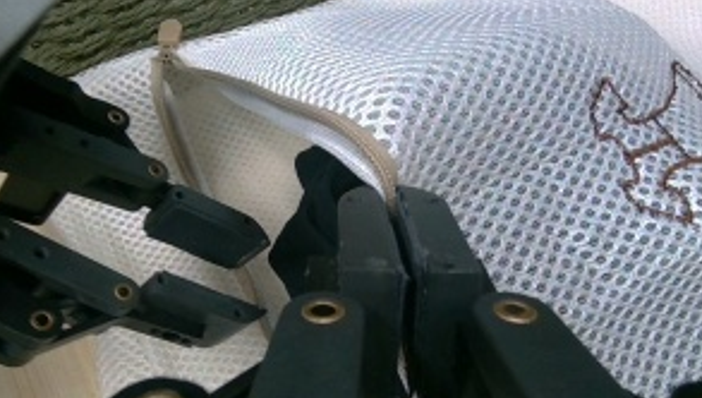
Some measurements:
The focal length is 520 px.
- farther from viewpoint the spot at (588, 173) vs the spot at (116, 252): The spot at (116, 252).
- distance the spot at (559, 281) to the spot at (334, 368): 110 mm.
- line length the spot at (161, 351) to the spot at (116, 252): 54 mm.
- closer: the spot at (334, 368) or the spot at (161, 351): The spot at (334, 368).
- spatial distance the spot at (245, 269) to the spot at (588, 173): 138 mm.
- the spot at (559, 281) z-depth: 152 mm.
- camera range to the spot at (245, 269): 222 mm.
